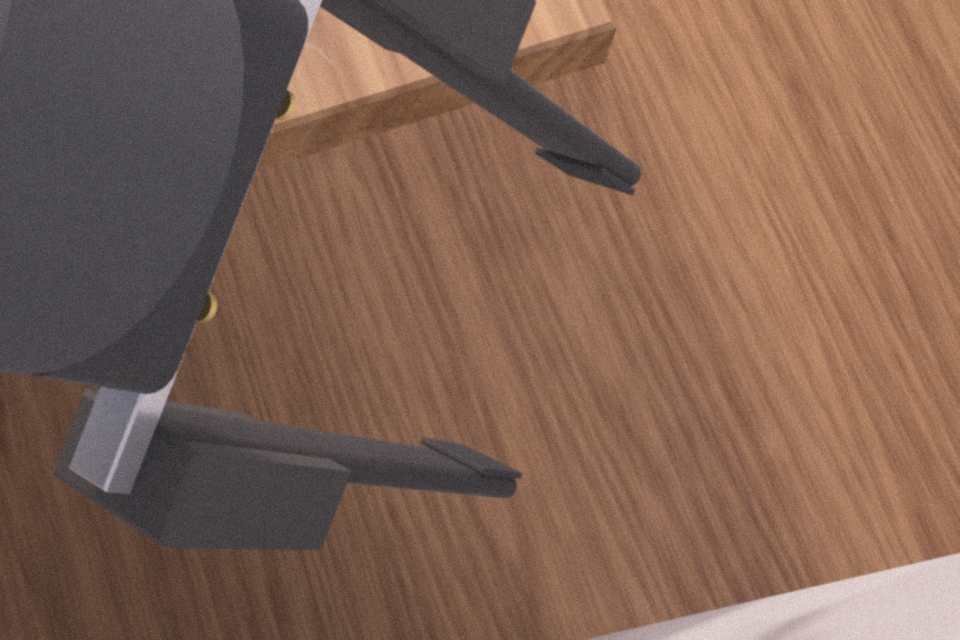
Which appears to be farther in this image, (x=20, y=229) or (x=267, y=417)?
(x=267, y=417)

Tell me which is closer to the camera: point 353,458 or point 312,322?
point 353,458

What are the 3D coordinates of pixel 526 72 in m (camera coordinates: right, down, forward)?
(0.017, -0.091, 0.438)

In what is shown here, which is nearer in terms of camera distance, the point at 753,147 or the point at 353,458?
the point at 353,458

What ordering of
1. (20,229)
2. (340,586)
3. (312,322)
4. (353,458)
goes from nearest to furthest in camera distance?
(20,229) < (353,458) < (340,586) < (312,322)

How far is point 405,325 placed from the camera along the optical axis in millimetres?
1167

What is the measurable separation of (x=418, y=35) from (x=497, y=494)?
122 mm

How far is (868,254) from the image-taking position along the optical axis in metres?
1.223

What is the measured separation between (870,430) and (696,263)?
0.235 meters

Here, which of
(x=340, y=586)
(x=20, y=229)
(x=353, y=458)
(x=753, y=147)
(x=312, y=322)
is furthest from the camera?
(x=753, y=147)

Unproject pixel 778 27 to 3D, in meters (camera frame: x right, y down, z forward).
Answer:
(0.323, -0.316, 1.293)

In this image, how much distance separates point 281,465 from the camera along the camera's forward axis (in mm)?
208

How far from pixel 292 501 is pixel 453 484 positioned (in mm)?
62

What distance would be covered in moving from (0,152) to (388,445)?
0.153m

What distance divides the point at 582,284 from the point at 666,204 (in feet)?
0.411

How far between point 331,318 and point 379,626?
0.295 m

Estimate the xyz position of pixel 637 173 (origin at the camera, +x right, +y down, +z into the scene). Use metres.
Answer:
(0.038, -0.036, 0.291)

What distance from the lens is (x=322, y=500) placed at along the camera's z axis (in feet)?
0.727

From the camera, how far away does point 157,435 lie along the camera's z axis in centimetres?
19.5

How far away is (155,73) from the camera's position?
13.8 cm

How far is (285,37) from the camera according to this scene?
179mm

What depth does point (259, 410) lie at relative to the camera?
1.133 m

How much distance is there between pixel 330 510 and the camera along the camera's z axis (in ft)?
0.737
